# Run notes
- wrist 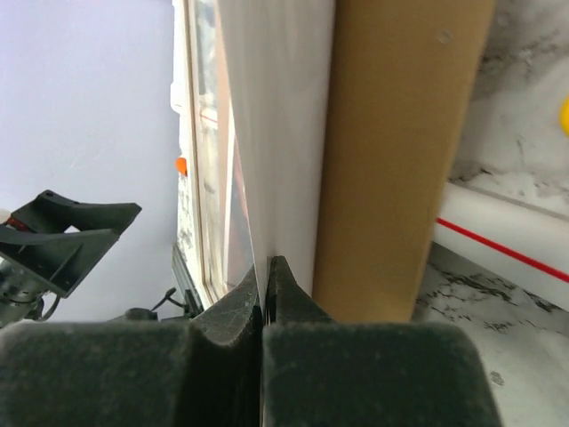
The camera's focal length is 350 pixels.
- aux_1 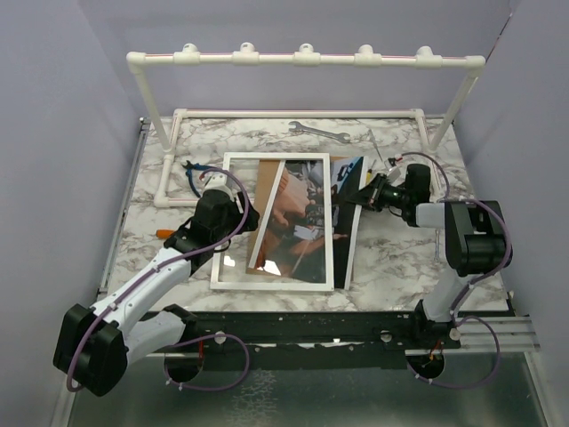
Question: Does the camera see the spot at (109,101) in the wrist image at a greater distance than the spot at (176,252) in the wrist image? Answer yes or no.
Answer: no

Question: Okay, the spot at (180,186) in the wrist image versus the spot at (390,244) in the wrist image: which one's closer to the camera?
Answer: the spot at (390,244) in the wrist image

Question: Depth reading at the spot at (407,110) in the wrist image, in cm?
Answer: 13.6 centimetres

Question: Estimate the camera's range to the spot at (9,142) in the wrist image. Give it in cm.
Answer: 66.8 centimetres

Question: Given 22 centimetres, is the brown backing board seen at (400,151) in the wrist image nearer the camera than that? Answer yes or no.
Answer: yes

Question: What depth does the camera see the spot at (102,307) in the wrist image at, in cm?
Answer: 86.4 centimetres

